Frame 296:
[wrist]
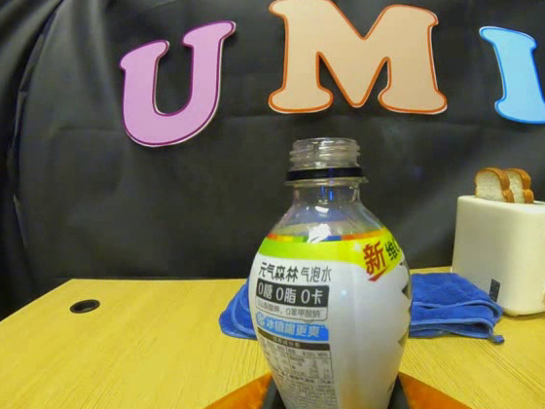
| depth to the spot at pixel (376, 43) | 22.2 inches |
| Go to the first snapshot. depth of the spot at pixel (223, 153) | 23.7 inches |
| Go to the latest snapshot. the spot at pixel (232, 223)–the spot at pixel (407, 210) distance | 13.9 inches |
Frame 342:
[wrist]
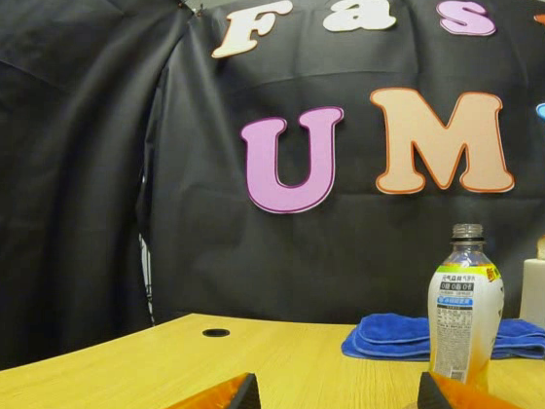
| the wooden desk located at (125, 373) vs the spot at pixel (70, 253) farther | the spot at pixel (70, 253) |
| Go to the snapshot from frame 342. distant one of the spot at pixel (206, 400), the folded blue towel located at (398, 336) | the folded blue towel located at (398, 336) |
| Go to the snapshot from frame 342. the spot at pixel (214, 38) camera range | 39.7 inches |
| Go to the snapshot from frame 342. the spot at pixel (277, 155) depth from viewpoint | 32.5 inches |
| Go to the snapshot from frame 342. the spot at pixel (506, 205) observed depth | 24.0 inches |
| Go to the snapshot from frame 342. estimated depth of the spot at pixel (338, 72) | 33.0 inches |
